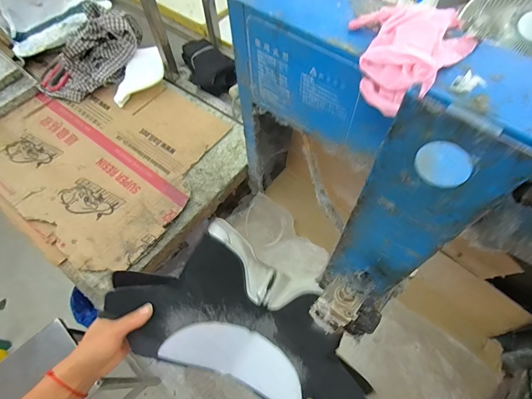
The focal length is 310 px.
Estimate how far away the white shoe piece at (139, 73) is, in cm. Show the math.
Edge pixels: (113, 98), (163, 64)
Real span ~ 16.6 cm
Apparent span = sqrt((163 - 113)**2 + (98 - 64)**2) = 60 px
Depth = focal length * real span / apparent span = 310 * 16.6 / 60 = 85.8 cm
